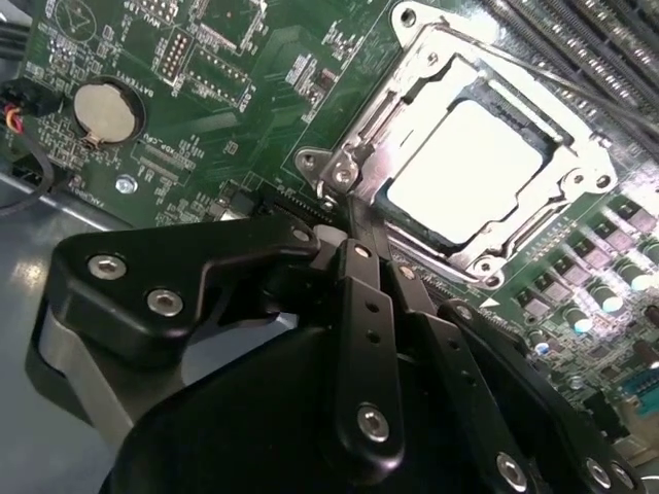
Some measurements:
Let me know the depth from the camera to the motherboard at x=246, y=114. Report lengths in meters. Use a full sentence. The estimated depth of the motherboard at x=246, y=114 from the camera is 0.142 meters.
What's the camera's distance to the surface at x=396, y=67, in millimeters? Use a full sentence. Along the camera's viewing axis, the surface at x=396, y=67 is 129 millimeters out.
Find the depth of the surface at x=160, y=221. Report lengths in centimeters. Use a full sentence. From where the picture was taken, the surface at x=160, y=221 is about 16.5 centimeters away.
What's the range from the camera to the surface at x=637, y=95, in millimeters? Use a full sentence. Looking through the camera, the surface at x=637, y=95 is about 135 millimeters away.
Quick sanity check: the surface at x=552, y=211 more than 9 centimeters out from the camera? yes
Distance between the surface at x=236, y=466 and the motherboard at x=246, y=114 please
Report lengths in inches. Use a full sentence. The surface at x=236, y=466 and the motherboard at x=246, y=114 sit about 4.6 inches from each other.
